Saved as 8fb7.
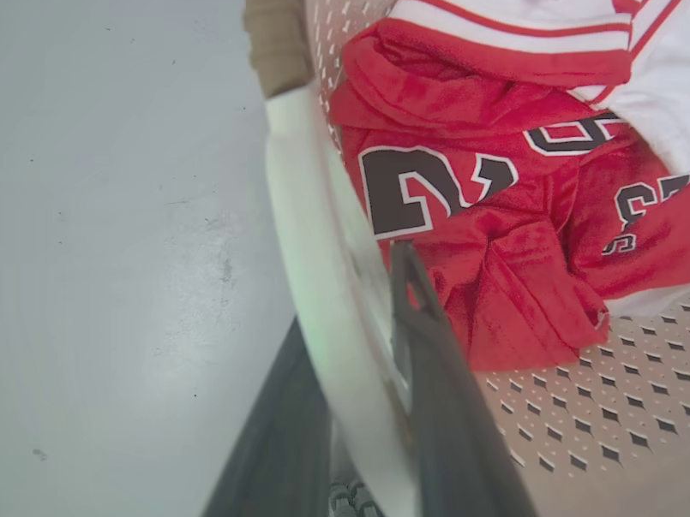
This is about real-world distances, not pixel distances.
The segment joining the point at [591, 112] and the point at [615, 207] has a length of 5.6 centimetres.
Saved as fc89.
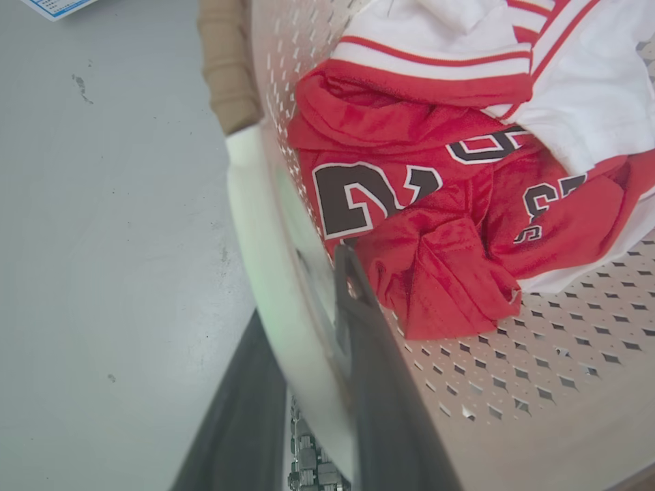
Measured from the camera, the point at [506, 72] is 18.6 centimetres away.
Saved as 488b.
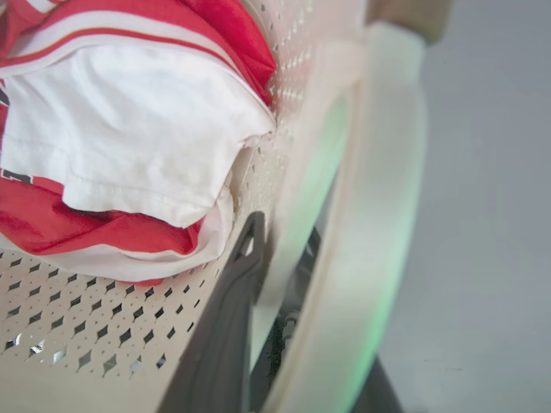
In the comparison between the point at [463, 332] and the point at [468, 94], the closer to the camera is the point at [468, 94].
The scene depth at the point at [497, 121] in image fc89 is 21.5 centimetres.
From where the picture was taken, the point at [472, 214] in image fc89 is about 25.6 centimetres away.
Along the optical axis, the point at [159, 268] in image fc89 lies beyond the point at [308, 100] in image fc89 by 24.8 centimetres.
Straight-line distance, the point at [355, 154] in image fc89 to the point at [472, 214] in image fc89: 10.9 centimetres.
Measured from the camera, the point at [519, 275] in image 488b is 39.7 centimetres away.
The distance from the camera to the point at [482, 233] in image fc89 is 26.4 centimetres.
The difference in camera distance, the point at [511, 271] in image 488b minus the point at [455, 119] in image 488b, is 8.0 centimetres.
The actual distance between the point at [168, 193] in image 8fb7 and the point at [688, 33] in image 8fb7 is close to 35.6 centimetres.
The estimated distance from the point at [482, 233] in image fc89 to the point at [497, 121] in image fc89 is 8.8 centimetres.
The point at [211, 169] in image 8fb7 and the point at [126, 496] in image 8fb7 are 28.5 centimetres apart.
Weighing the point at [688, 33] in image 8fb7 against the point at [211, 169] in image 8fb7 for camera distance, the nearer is the point at [688, 33] in image 8fb7.
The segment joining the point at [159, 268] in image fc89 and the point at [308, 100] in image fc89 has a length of 34.6 centimetres.
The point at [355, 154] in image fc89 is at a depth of 21.1 centimetres.
